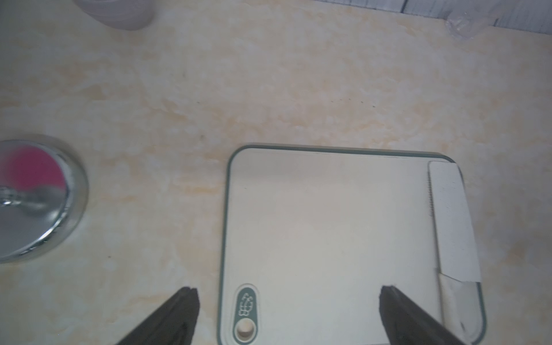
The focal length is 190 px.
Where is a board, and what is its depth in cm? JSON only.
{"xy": [328, 239], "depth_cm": 28.8}
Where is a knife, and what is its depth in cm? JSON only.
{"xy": [450, 218], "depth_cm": 32.2}
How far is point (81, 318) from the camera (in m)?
0.234
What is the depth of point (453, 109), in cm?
37.3
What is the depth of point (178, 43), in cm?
32.4
